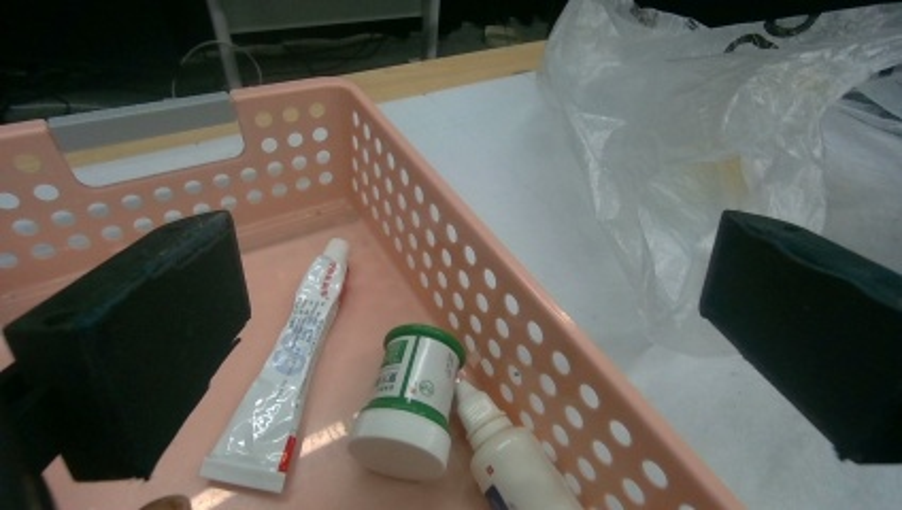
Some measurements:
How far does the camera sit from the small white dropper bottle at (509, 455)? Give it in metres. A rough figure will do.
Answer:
0.18 metres
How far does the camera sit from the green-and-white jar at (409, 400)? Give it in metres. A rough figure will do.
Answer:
0.18 metres
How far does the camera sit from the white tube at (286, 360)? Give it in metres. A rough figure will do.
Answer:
0.21 metres
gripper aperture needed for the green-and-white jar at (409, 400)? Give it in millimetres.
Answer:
33 millimetres
